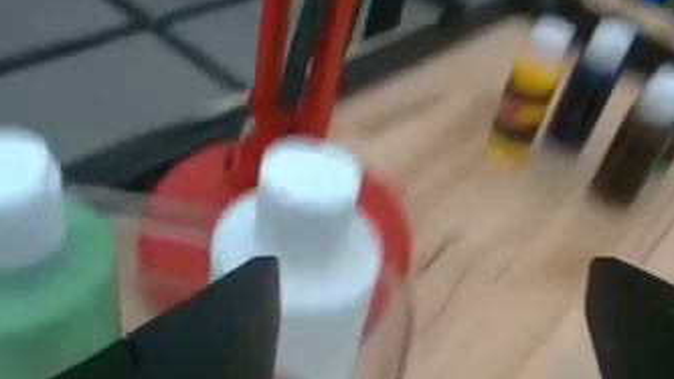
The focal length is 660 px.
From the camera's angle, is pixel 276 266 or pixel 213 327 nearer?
pixel 213 327

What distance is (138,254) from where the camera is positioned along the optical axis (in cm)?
34.6

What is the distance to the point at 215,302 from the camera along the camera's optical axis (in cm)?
8.5

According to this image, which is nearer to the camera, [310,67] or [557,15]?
[310,67]

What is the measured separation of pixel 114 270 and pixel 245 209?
3.9 centimetres

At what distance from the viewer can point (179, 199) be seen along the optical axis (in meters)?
0.362

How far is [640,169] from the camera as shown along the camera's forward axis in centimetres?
43.1

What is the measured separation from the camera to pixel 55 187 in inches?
6.40

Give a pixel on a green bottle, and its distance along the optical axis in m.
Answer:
[11, 274], 0.164 m

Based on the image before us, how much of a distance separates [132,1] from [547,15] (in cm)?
194.6

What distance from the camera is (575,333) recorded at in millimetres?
364

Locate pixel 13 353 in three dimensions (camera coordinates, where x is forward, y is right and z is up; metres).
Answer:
(0.166, -0.078, -0.040)

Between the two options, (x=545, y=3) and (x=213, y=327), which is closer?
(x=213, y=327)

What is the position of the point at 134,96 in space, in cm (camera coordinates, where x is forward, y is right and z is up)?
(190.3, -57.1, 26.6)

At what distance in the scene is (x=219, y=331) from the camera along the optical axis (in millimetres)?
77

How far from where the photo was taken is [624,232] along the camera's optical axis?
437 mm

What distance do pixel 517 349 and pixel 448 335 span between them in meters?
0.038

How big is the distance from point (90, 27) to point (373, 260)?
2178mm
